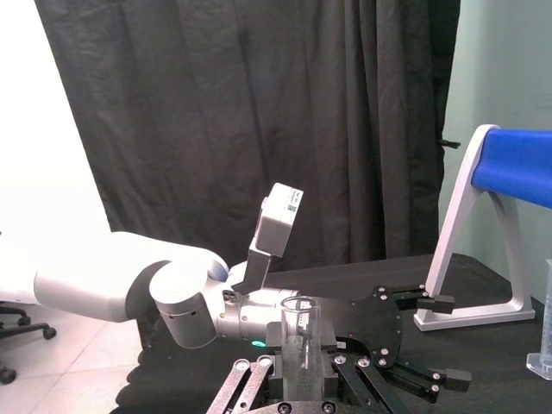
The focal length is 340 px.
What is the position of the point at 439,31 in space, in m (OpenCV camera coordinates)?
(0.434, -0.492, 0.913)

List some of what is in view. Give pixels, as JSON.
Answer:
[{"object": "test tube", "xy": [299, 332]}]

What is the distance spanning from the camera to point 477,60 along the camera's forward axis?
1012 millimetres

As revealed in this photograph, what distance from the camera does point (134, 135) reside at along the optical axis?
1.189 meters

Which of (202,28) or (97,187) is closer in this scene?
(202,28)

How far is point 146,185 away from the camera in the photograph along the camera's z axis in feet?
4.068

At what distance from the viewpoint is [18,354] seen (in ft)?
5.905

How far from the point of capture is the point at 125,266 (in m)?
0.378

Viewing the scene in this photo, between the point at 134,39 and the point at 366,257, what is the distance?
1.011 m

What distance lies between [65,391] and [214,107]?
1.402m

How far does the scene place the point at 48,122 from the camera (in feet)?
4.943

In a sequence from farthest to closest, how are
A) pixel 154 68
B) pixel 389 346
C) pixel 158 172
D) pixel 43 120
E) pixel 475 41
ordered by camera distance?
1. pixel 43 120
2. pixel 158 172
3. pixel 154 68
4. pixel 475 41
5. pixel 389 346

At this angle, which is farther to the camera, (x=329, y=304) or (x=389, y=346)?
(x=329, y=304)

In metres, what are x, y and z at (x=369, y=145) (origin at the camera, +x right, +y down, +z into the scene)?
(0.248, -0.185, 0.931)

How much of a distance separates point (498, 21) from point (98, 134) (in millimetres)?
1287

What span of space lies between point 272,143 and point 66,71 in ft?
2.430

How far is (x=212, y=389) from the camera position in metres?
0.421

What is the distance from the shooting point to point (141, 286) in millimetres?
380
